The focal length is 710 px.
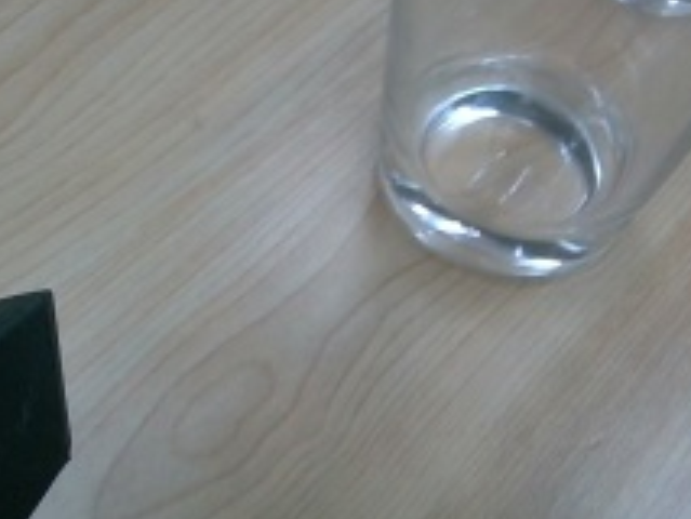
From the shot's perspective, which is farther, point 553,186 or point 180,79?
point 180,79

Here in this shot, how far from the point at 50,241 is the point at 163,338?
0.125 feet

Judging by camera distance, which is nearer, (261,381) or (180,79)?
(261,381)

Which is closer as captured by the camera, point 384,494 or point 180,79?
point 384,494

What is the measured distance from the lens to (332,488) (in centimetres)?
13.7

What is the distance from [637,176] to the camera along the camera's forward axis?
0.540ft

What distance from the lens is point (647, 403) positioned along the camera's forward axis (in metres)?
0.152

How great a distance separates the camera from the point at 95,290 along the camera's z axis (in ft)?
0.515

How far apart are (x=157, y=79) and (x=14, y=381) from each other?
133 mm

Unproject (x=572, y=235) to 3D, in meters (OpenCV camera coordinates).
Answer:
(0.053, -0.005, 0.165)

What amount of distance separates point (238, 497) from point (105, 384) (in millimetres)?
37

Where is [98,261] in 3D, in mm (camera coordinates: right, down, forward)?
(-57, 1, 161)

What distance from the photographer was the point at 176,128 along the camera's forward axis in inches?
7.29

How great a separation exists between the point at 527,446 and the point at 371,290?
48mm

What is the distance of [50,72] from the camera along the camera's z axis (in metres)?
0.193

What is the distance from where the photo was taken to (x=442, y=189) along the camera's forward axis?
167mm

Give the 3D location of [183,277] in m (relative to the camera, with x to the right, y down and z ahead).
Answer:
(-0.037, 0.004, 0.160)

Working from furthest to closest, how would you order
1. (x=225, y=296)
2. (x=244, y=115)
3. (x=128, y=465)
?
(x=244, y=115), (x=225, y=296), (x=128, y=465)

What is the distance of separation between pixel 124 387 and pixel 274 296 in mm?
38

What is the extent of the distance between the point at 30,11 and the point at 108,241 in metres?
0.086

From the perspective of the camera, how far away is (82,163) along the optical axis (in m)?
0.176

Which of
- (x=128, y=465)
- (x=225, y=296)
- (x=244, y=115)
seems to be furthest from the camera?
(x=244, y=115)

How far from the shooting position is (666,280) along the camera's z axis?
0.560 ft
